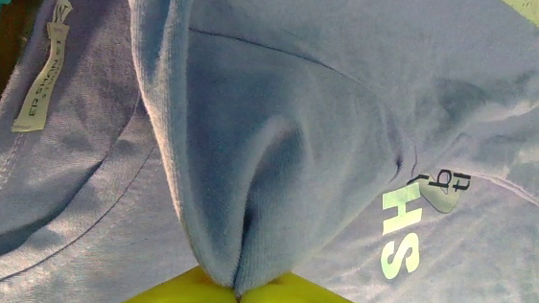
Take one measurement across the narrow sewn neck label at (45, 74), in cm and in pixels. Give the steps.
True size ≈ 5.0 cm
Edges: (26, 131), (70, 3)
Size in the image = √((70 - 26)² + (131 - 3)²) = 135 px
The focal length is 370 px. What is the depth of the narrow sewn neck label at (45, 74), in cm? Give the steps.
Depth = focal length × true size / size in the image = 370 × 5.0 / 135 = 13.7 cm
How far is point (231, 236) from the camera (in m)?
0.08
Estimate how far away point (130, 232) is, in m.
0.16
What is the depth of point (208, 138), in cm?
10.7
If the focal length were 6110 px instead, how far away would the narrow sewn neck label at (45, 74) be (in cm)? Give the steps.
Depth = focal length × true size / size in the image = 6110 × 5.0 / 135 = 226.3 cm
